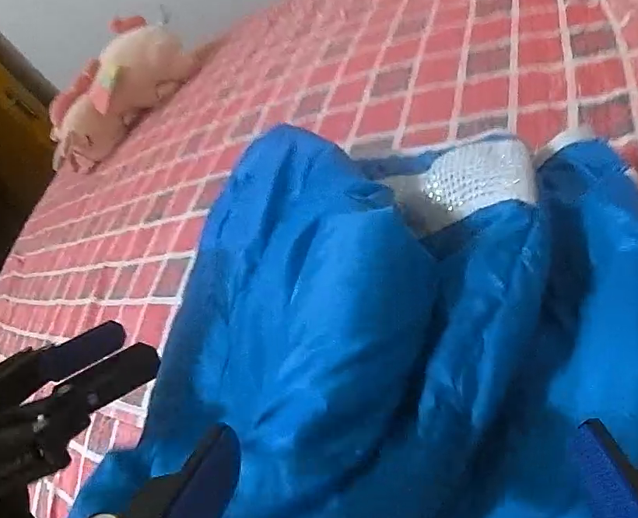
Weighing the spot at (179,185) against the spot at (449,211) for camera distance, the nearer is the spot at (449,211).
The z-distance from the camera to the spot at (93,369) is 0.192 metres.
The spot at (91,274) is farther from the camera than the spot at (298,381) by 0.435 metres.
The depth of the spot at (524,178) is 0.173 metres.
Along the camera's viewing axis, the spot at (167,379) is 0.211 metres out.
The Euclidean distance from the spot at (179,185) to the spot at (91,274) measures 0.166 metres.
